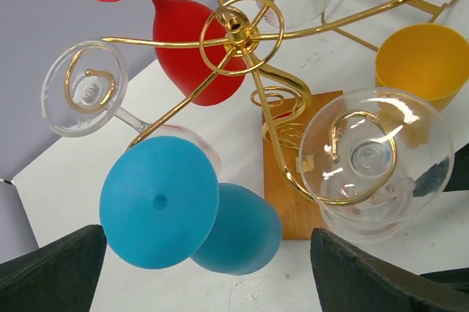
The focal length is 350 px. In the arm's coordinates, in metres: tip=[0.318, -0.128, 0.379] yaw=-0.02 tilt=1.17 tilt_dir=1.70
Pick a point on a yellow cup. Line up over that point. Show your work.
Yellow cup: pixel (425, 58)
Spot straight below the gripper: (304, 270)
Error right in the image ≈ 0.152 m
Error up in the image ≈ 0.211 m
Image right, in the arm's axes = (cos(yaw), sin(yaw)) = (cos(-0.02), sin(-0.02)) = (1.000, -0.020)
Image up, in the arm's axes = (-sin(yaw), cos(yaw)) = (0.020, 1.000)
Move = error right * image right + error up * image up = 0.152 * (1.000, -0.020) + 0.211 * (0.020, 1.000) = (0.156, 0.208) m
New position = tip + move = (0.318, -0.128) + (0.156, 0.208) = (0.474, 0.080) m
Distance to move = sqrt(0.156^2 + 0.208^2) = 0.260 m
Already lined up (within 0.02 m)? 0.260 >= 0.02, so no
